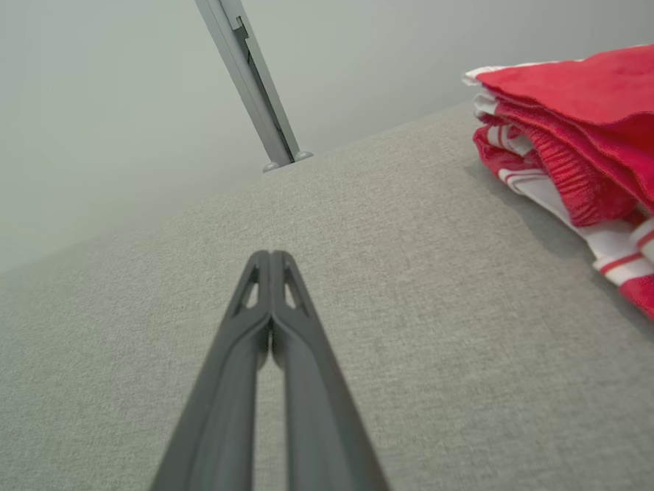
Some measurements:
lens-to-spot at column 556, row 399 distance	16.5 centimetres
the spot at column 267, row 472 depth	16.8 centimetres
the spot at column 267, row 472 to the spot at column 355, row 298 straight line	10.6 centimetres
the spot at column 278, row 6 distance from lens	56.7 centimetres
